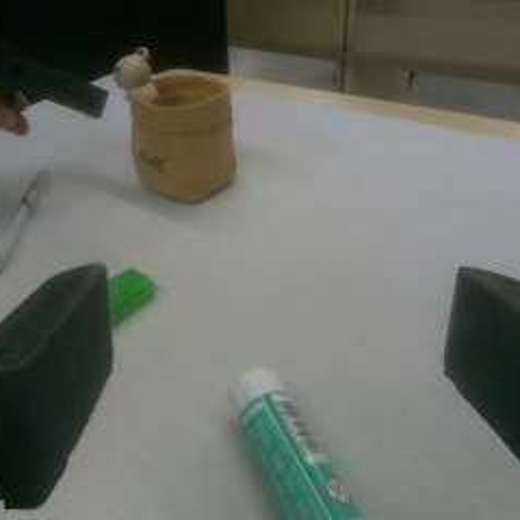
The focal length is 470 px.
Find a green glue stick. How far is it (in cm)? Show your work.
Position in the image: (308, 488)
Edge pixels: (262, 470), (312, 440)
Size in pixels = √((312 - 262)² + (470 - 440)²) = 58 px
Actual size ≈ 2.1 cm
Depth = focal length · actual size / size in pixels = 470 · 2.1 / 58 = 17.0 cm
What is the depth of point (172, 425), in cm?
21.1
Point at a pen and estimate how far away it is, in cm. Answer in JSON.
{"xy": [40, 187], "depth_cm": 39.6}
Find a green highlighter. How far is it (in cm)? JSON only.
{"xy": [133, 287], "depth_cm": 27.0}
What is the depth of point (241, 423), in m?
0.191
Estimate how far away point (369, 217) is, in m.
0.331
